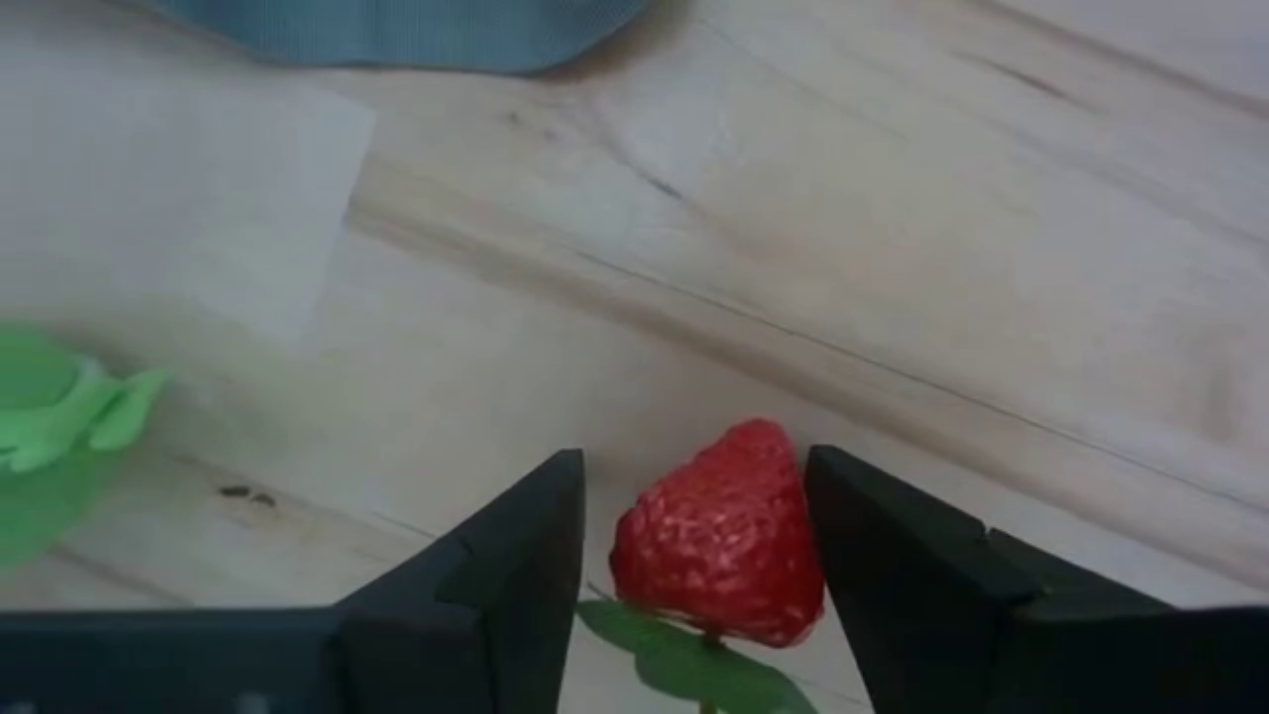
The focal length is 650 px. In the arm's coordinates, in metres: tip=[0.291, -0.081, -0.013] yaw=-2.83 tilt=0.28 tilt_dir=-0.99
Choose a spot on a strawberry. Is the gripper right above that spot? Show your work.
Strawberry: pixel (716, 564)
Spot straight below the gripper: (699, 471)
Gap right in the picture ≈ 0.001 m
Gap up in the picture ≈ -0.009 m
Picture right, in the arm's axes = (cos(yaw), sin(yaw)) = (cos(-2.83), sin(-2.83)) = (-0.952, -0.307)
Picture up, in the arm's axes = (-sin(yaw), cos(yaw)) = (0.307, -0.952)
Move = gap right × picture right + gap up × picture up = 0.001 × (-0.952, -0.307) + (-0.009) × (0.307, -0.952) = (-0.004, 0.008) m
New position = tip + move = (0.291, -0.081) + (-0.004, 0.008) = (0.287, -0.073) m
Distance to move = √((-0.004)² + 0.008²) = 0.009 m
Lined up (within 0.02 m)? 0.009 < 0.02, so yes
